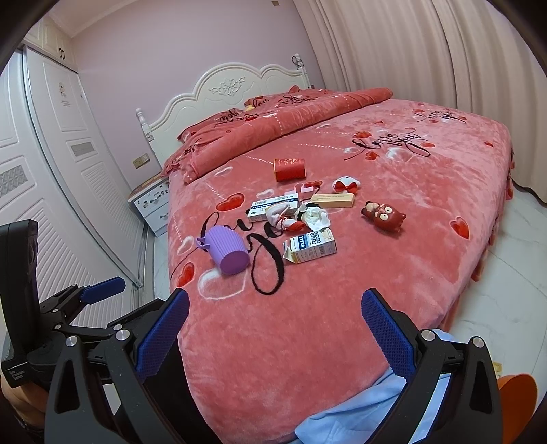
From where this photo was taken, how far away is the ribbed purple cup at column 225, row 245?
Roughly 34.0 cm from the viewpoint.
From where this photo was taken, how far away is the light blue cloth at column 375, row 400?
Roughly 15.0 cm from the viewpoint.
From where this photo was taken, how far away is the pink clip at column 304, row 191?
Roughly 46.0 cm from the viewpoint.
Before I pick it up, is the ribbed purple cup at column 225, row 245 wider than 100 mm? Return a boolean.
false
